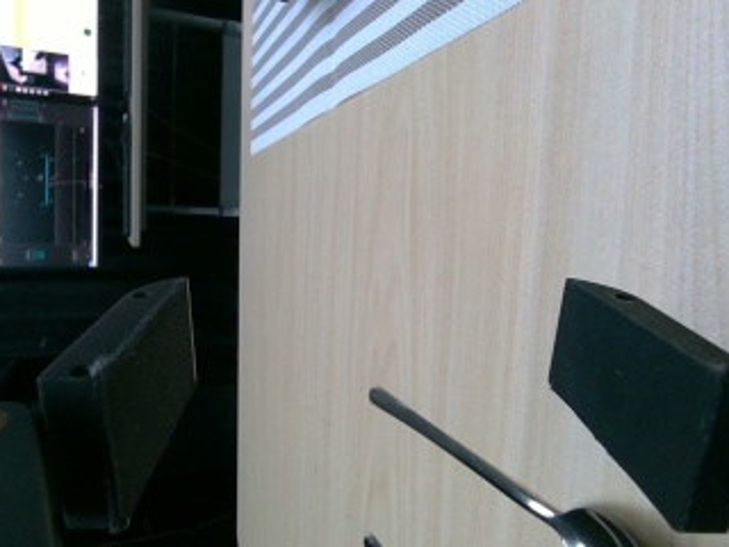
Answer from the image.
What's farther from the viewpoint: the spot at (181, 49) or the spot at (363, 413)?
The spot at (181, 49) lies farther out.

distance camera the spot at (383, 142)
Measure in cm.
The camera is 28 cm from the spot at (383, 142).

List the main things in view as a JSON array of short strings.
["table", "metal spoon", "striped cloth or mat", "black gripper fingers", "lit screens"]

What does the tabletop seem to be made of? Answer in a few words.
Light wood or wood-look laminate

For the lit screen at (44, 137) and the spot at (142, 523), which is farther from the camera?
The lit screen at (44, 137) is the more distant one.

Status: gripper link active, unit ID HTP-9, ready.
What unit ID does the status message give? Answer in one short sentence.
The unit ID is HTP-9.

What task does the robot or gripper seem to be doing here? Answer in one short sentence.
It seems to be reaching toward the tabletop, perhaps to pick up the spoon.

What is the distance between the lit screen at (44, 137) and the spot at (383, 142), measured point to point (cm)?
Roughly 198 cm in a straight line.

